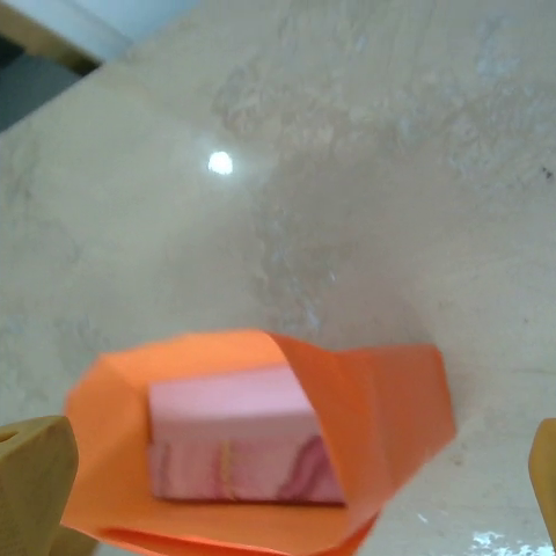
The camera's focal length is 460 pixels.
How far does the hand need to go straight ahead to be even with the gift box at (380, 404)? Roughly 9.8 cm.
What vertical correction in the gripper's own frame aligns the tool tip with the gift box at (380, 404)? Move 8.1 cm down.
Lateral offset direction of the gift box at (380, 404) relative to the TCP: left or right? Confirmed: right.
